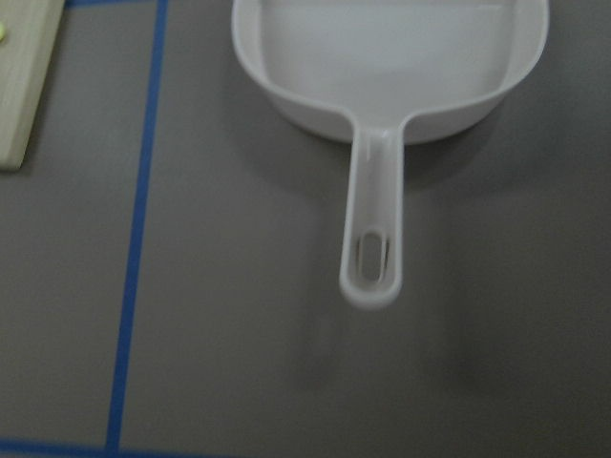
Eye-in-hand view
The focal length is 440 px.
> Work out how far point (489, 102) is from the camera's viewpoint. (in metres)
0.295 m
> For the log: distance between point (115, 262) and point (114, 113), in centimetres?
12.9 cm
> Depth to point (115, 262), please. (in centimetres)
34.2 cm
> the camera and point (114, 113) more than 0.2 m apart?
yes
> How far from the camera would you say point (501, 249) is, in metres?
0.311 m
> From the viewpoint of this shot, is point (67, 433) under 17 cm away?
no
